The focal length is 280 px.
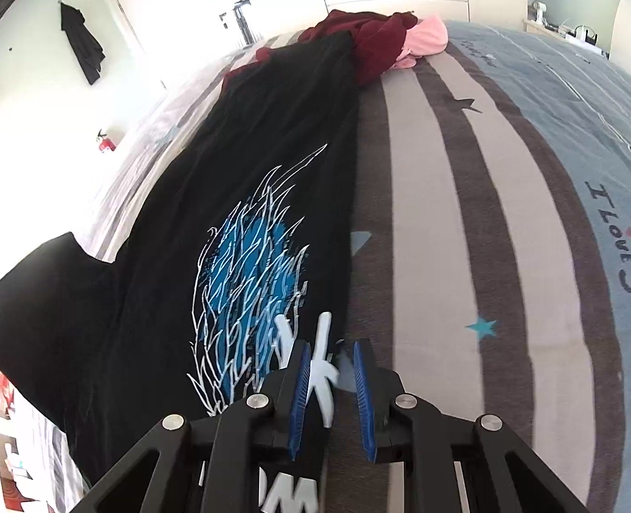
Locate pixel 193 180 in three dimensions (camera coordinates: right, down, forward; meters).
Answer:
(-0.160, -0.100, 0.332)

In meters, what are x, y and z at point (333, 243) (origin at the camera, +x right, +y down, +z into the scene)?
(0.015, -0.011, 0.227)

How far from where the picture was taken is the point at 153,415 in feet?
0.611

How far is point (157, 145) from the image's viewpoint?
1.519 ft

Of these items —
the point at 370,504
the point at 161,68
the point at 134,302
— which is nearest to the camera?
the point at 370,504

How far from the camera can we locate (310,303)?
20.5 centimetres

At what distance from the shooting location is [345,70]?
325mm

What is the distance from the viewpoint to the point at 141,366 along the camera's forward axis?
0.700 ft

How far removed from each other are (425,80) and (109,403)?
58.4 cm

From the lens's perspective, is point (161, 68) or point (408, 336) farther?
point (161, 68)

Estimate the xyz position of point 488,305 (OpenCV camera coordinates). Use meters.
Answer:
(0.124, 0.034, 0.170)

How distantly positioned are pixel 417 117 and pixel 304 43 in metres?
0.253

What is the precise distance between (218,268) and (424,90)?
363 millimetres

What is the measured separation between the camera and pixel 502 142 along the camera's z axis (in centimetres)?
24.5

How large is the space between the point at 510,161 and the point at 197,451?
33.2 centimetres

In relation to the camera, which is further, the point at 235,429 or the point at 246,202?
the point at 246,202

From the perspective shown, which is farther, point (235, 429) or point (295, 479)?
point (295, 479)

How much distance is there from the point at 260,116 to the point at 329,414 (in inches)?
14.62

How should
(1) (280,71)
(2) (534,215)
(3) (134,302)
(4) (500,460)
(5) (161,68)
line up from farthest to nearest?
(5) (161,68), (1) (280,71), (3) (134,302), (2) (534,215), (4) (500,460)

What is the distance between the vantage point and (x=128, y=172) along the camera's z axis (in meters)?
0.452

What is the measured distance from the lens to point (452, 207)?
22.1cm

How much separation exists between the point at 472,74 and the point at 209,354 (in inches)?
21.38

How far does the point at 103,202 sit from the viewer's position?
0.429 metres
